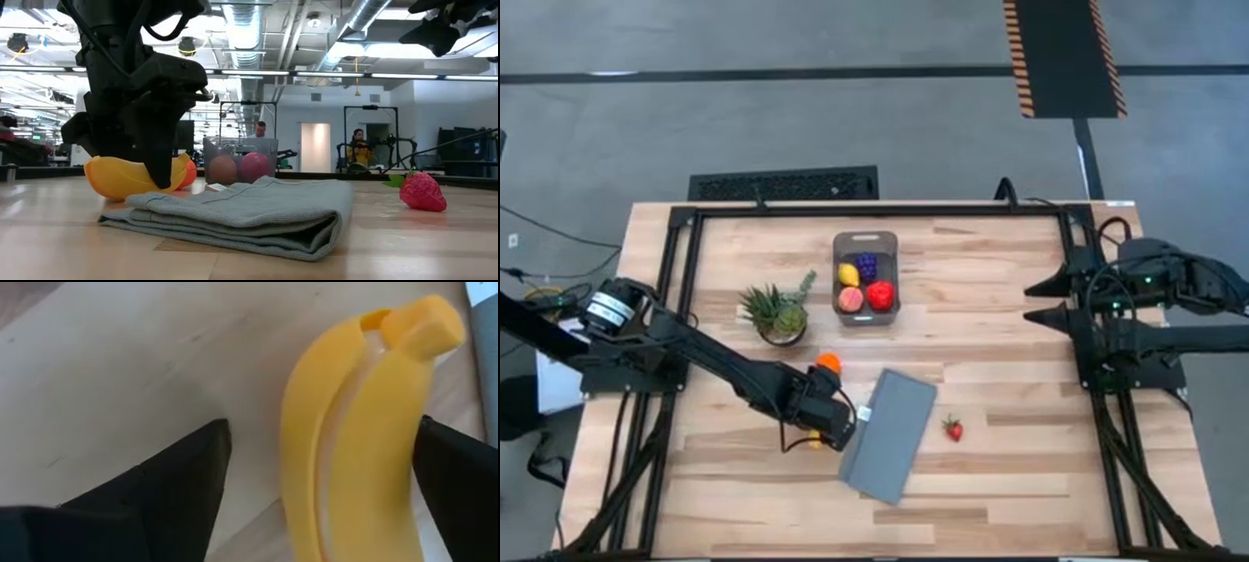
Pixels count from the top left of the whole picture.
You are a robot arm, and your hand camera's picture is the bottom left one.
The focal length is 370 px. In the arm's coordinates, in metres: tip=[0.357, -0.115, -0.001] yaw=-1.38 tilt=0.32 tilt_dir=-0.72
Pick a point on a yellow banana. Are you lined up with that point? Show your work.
Yellow banana: pixel (360, 440)
Where the gripper would land: (315, 433)
Offset right in the picture ~ 0.002 m
Offset up in the picture ~ 0.007 m
Picture right, in the arm's axes = (cos(yaw), sin(yaw)) = (cos(-1.38), sin(-1.38)) = (0.190, -0.982)
Picture up, in the arm's axes = (-sin(yaw), cos(yaw)) = (0.982, 0.190)
Move = offset right * picture right + offset up * picture up = 0.002 * (0.190, -0.982) + 0.007 * (0.982, 0.190) = (0.007, -0.001) m
Target = tip + move = (0.357, -0.115) + (0.007, -0.001) = (0.364, -0.116) m
Length of the move = sqrt(0.007**2 + (-0.001)**2) = 0.007 m
Lined up (within 0.02 m)? 0.007 < 0.02, so yes
